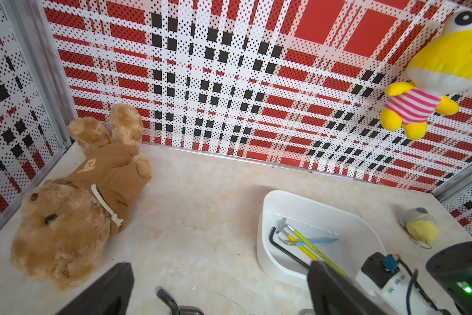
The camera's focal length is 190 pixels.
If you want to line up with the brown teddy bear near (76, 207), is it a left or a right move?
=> Left.
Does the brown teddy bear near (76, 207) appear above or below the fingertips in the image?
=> Above.
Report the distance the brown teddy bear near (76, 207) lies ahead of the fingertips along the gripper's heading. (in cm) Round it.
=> 15 centimetres.
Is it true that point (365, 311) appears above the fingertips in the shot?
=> No.
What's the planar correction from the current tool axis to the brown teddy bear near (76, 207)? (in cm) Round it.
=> 20 centimetres left and 8 centimetres down.
